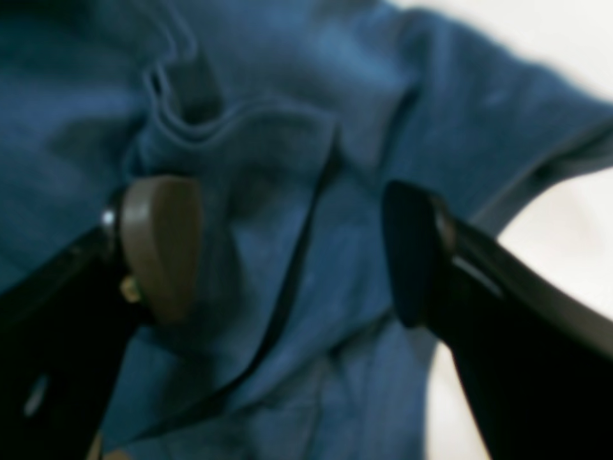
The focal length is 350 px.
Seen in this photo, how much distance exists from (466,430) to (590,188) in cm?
10.0

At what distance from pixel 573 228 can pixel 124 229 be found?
14.9 centimetres

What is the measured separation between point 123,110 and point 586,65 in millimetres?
155

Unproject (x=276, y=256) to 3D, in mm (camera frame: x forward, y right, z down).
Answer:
(106, -9, 8)

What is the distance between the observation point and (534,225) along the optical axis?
0.421 feet

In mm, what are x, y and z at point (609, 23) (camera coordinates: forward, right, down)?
(123, 104, -71)

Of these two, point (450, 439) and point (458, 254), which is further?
point (450, 439)

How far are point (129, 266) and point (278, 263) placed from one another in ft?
0.14

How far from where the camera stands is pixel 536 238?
13.0 cm

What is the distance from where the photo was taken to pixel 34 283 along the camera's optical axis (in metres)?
0.06

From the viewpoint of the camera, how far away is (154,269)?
0.08m

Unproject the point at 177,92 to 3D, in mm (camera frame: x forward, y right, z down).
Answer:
(103, -39, -41)

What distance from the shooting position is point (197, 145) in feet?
0.33

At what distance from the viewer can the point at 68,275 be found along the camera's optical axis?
0.07 meters

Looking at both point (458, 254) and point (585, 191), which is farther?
point (585, 191)

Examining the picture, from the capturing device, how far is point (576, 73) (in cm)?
12.4

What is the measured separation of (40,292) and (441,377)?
0.12 m

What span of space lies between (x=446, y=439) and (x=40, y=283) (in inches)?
5.65

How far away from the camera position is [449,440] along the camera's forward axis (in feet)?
0.44

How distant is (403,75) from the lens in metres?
0.10
